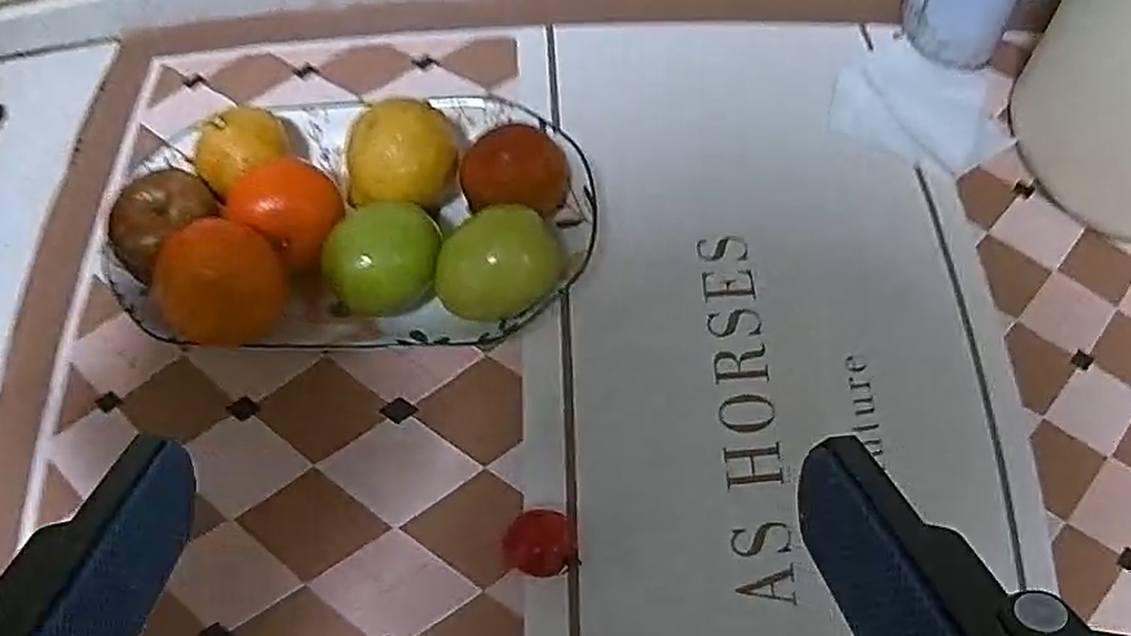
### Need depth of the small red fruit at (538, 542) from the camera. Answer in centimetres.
32.7 centimetres

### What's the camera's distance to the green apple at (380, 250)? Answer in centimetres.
37.9 centimetres

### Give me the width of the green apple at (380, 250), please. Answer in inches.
2.2 inches

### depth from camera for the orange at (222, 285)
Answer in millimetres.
356 millimetres

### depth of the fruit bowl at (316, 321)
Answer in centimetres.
41.5 centimetres

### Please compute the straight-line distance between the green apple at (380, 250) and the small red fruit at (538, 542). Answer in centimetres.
15.4 centimetres

